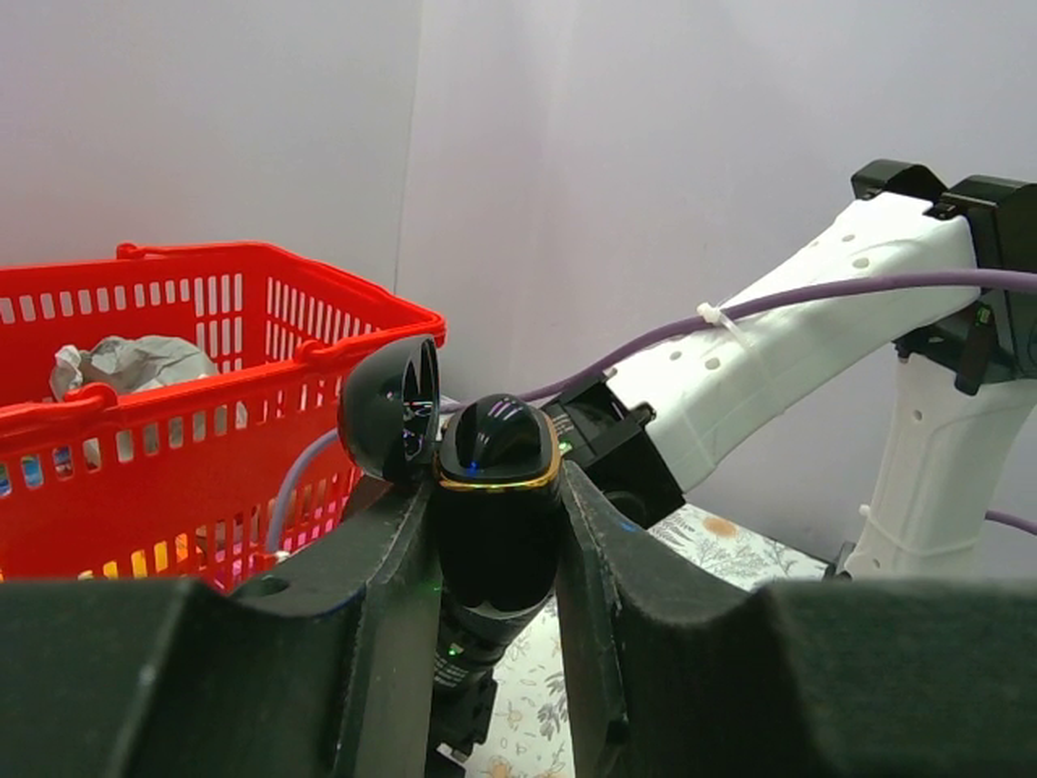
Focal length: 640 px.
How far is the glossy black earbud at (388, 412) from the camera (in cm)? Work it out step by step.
Physical span ≈ 2.4 cm
Edge pixels: (388, 344), (388, 480)
Span in the image = 480 - 344 = 136 px
Depth = focal length × physical span / span in the image = 640 × 2.4 / 136 = 11.3 cm
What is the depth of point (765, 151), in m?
0.70
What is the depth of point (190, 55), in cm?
67.0
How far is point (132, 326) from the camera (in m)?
0.65
